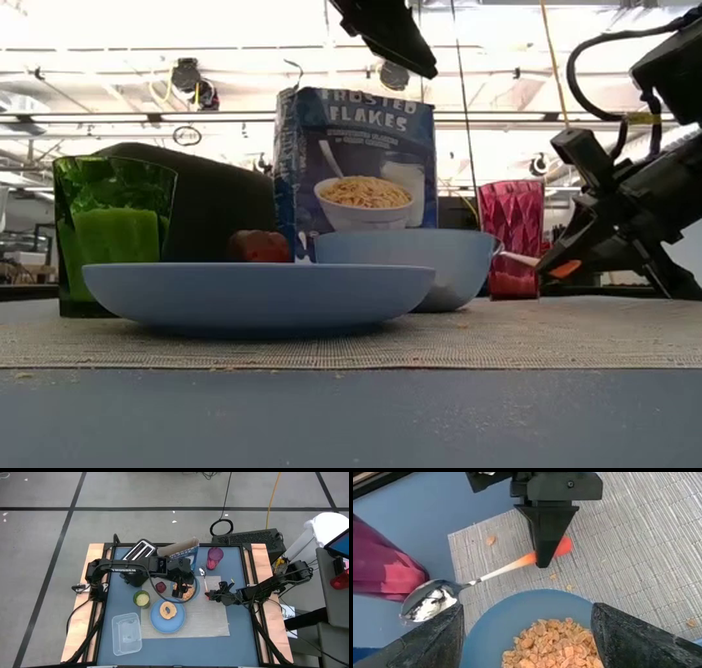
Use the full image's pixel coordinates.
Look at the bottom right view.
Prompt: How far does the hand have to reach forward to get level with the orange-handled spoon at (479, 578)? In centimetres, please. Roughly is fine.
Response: Close to 25 cm.

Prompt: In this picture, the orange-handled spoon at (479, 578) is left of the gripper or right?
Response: For the orange-handled spoon at (479, 578), it's left.

